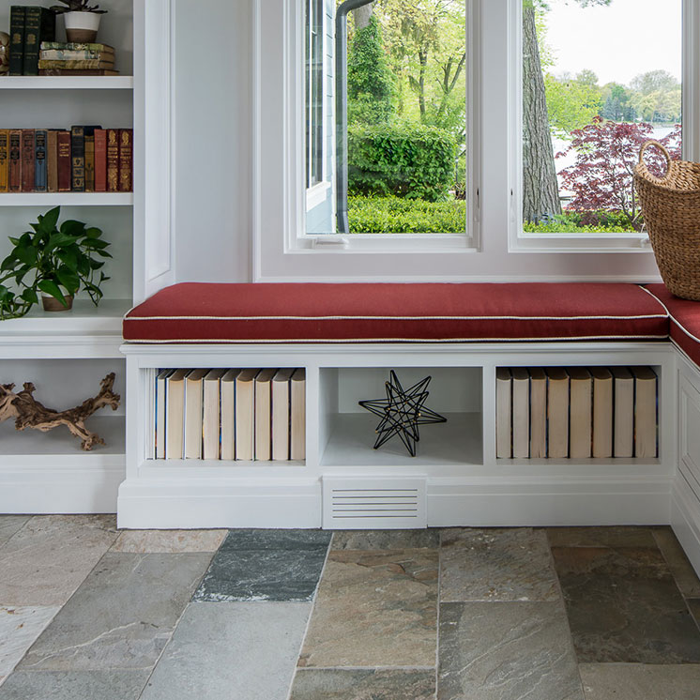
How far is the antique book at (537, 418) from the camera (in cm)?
311.9
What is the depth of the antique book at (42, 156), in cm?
325.8
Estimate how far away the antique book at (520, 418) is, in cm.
311.5
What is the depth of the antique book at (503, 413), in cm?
311.3
